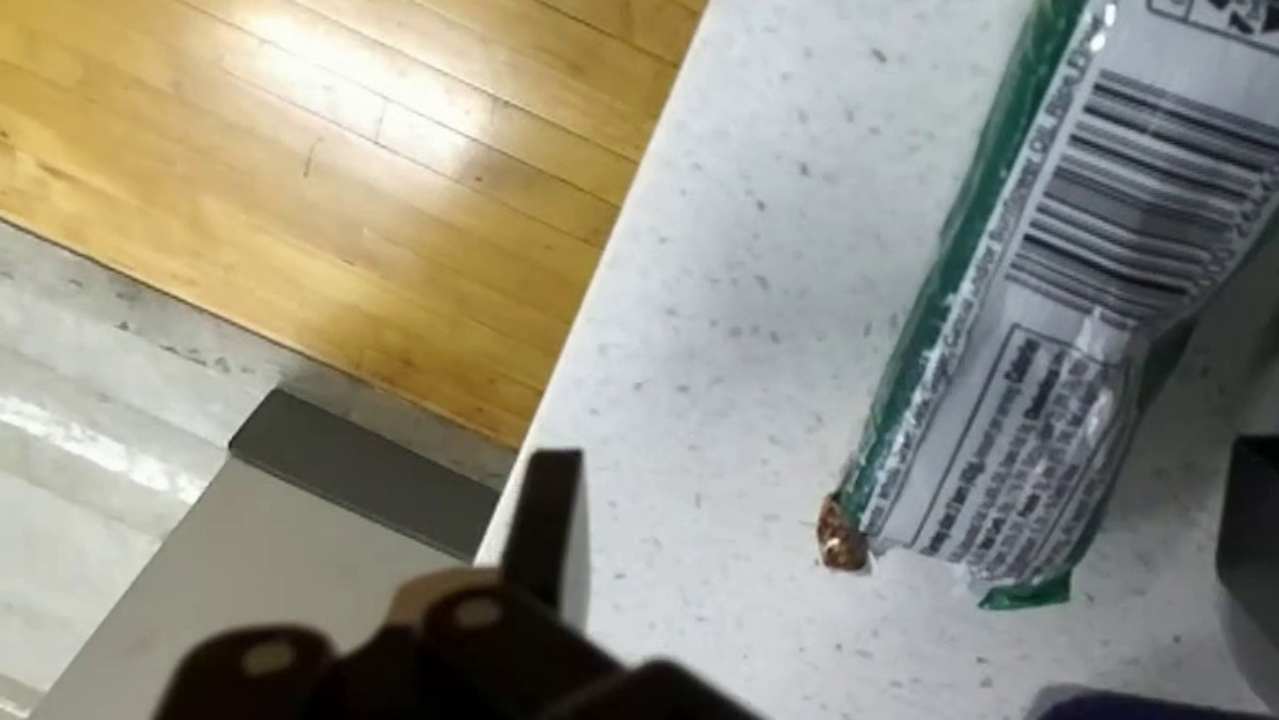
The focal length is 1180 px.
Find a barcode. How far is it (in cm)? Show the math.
Position in the image: (1166, 164)
Opposite edges: (1104, 317), (1198, 102)
Size in pixels = sqrt((1198 - 1104)^2 + (317 - 102)^2) = 235 px
Physical size: about 3.0 cm
Distance = focal length * physical size / size in pixels = 1180 * 3.0 / 235 = 15.1 cm
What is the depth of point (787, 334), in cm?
20.7
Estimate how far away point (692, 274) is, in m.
0.204
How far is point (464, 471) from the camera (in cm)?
151.9
